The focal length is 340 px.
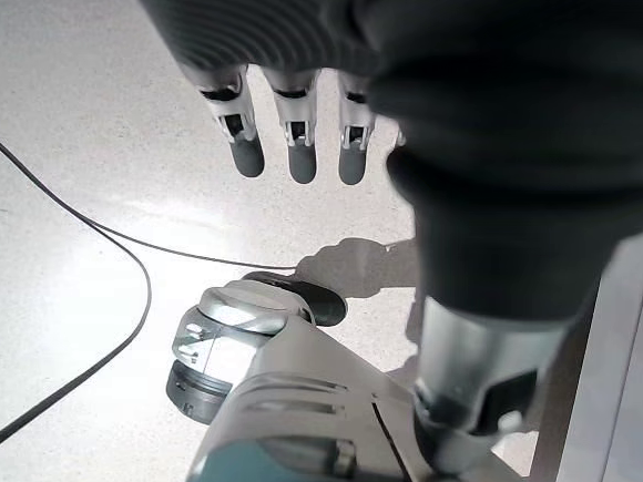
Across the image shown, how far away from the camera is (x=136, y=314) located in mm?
590

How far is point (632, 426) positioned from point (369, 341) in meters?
0.38

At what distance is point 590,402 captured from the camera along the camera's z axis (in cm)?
50.1

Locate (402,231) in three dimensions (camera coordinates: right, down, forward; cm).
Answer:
(15.5, -1.8, 64.6)

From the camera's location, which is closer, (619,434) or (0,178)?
(619,434)

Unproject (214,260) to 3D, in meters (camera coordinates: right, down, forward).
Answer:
(-0.194, 0.037, 0.611)

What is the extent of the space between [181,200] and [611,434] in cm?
75.5

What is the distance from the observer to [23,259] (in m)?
0.59

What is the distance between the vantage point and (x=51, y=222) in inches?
23.59

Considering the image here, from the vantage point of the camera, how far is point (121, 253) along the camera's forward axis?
1.961 ft

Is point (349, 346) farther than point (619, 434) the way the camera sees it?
Yes

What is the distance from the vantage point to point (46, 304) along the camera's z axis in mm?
589

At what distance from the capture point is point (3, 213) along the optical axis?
0.60 m

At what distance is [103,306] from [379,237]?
1.673 ft

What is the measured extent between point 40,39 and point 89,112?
151mm

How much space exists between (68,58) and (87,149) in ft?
0.52

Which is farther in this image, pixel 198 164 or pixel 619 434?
pixel 198 164

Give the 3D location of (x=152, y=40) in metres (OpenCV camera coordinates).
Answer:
(-0.294, -0.346, 0.629)

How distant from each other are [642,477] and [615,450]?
0.149 feet

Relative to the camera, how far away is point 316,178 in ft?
2.11

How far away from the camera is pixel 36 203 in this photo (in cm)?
60.1
